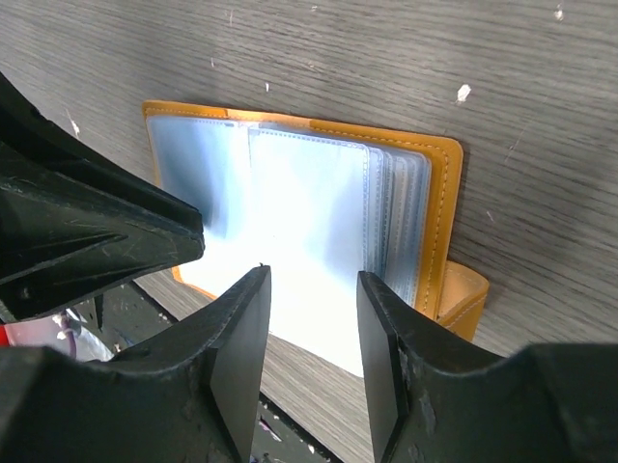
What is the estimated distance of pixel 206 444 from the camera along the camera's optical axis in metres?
0.07

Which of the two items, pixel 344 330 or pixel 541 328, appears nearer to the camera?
pixel 541 328

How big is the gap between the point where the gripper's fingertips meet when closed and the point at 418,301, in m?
0.04

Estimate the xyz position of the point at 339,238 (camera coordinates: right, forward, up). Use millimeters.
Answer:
(11, 155, -3)

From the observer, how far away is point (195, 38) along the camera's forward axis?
18.8cm

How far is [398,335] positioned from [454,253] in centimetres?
6.3

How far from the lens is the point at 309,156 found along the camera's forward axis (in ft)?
0.50

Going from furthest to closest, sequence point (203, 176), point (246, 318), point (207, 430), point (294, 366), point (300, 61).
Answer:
point (294, 366) → point (203, 176) → point (300, 61) → point (246, 318) → point (207, 430)

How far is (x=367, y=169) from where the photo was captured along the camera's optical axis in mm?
138

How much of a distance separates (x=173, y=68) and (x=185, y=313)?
15.5 centimetres

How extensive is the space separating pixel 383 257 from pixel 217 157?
8.6 centimetres

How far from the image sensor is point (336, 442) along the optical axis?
0.709 ft

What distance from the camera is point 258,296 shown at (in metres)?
0.12

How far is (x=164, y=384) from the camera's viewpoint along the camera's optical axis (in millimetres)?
52

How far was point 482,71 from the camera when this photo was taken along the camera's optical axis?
0.12 metres

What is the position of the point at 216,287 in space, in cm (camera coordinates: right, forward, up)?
(-4.8, 21.8, -2.9)

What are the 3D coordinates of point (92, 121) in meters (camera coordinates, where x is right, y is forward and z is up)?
(-0.144, 0.278, 0.073)

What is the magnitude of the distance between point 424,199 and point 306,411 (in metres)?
0.15

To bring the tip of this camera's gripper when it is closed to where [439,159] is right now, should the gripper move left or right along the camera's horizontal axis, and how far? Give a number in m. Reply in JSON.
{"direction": "right", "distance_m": 0.041}

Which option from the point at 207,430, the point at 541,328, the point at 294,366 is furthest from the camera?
the point at 294,366

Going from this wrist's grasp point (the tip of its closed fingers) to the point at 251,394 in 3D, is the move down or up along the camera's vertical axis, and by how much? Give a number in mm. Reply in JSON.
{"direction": "down", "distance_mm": 27}

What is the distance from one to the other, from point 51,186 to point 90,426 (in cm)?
13.4

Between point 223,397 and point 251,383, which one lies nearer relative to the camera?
point 223,397

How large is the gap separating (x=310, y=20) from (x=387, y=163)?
0.195 ft

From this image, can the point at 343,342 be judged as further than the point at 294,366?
No

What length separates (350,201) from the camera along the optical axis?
0.481 ft

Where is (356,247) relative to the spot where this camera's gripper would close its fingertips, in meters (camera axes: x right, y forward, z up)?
(0.017, 0.002, 0.012)
